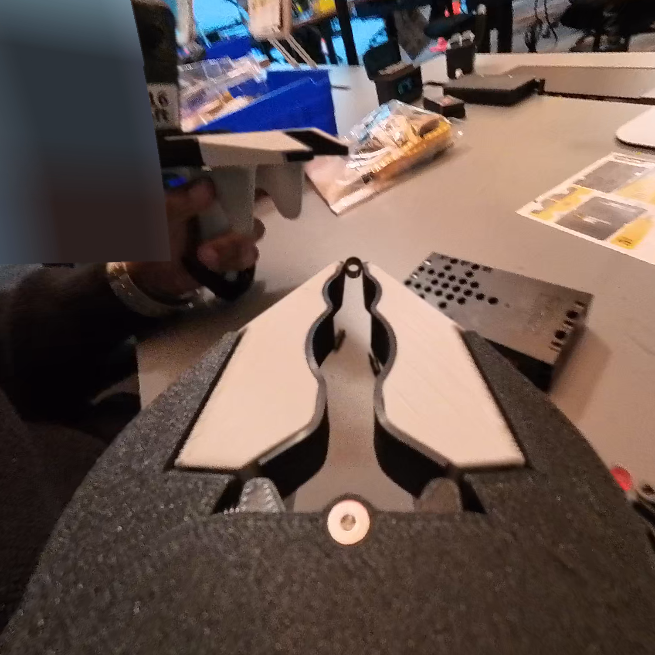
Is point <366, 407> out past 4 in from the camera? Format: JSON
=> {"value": true}
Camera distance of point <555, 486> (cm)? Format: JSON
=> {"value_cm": 6.0}
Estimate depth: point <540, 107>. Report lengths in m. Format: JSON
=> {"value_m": 0.415}
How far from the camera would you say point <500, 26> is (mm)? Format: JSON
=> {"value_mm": 1846}
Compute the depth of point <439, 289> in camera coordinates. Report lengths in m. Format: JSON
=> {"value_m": 0.220}
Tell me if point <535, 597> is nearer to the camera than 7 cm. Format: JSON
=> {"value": true}
